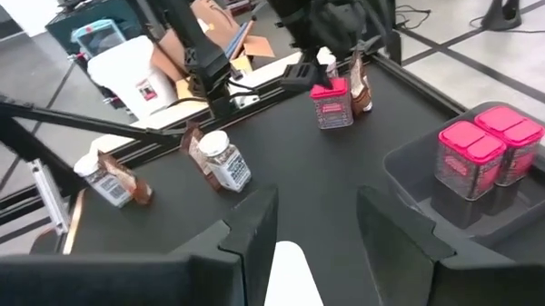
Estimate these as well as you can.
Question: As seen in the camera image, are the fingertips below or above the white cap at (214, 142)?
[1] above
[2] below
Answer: 2

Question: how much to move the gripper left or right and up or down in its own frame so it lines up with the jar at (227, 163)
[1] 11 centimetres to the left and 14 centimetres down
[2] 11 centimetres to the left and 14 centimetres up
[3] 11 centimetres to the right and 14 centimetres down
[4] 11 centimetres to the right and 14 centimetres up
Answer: 1

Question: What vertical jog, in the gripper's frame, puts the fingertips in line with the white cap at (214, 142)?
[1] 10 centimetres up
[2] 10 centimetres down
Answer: 2

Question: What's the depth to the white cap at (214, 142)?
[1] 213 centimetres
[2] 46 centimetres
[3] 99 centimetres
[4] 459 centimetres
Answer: 2

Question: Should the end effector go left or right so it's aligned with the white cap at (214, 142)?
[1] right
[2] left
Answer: 2

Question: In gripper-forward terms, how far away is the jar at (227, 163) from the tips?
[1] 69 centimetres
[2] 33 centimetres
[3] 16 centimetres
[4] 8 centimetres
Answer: 2

